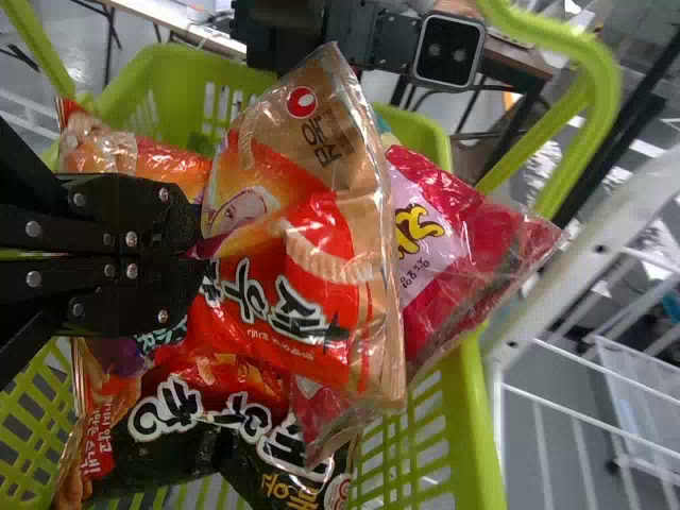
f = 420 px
Query: the depth at the spot at 534,162? [cm] Round it. Answer in JSON.
Result: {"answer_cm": 323}
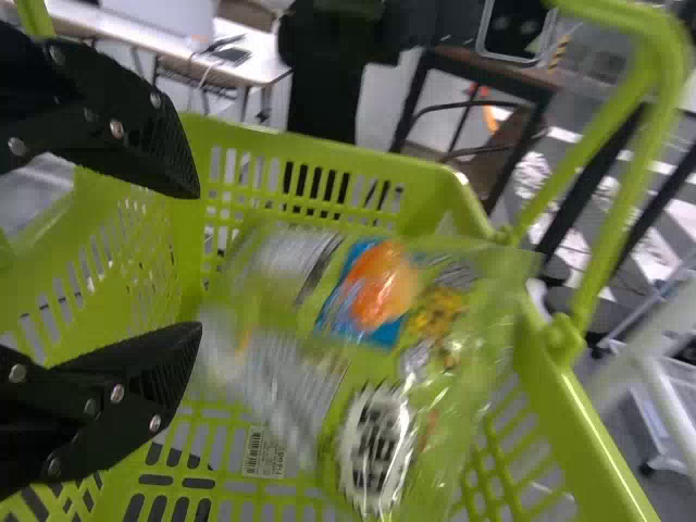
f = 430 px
Query: the depth at the spot at 530,139? [cm] Round it. Answer in JSON.
Result: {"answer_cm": 110}
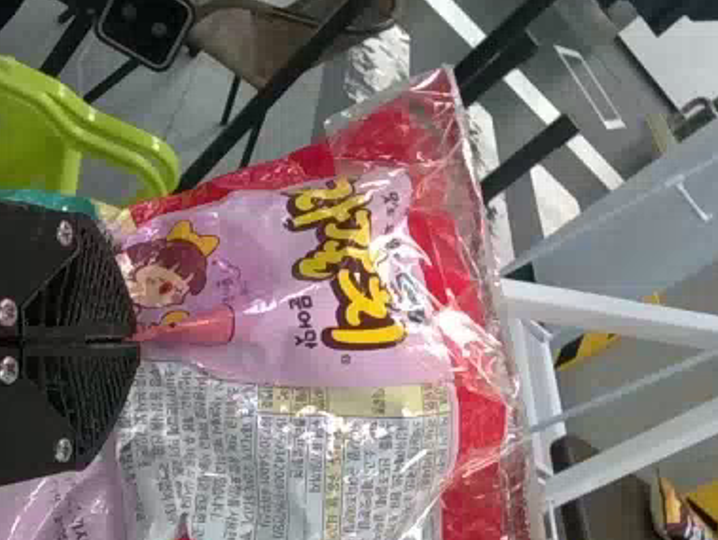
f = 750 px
Query: the depth at the spot at 516,165? [cm] Round it. Answer in JSON.
Result: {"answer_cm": 203}
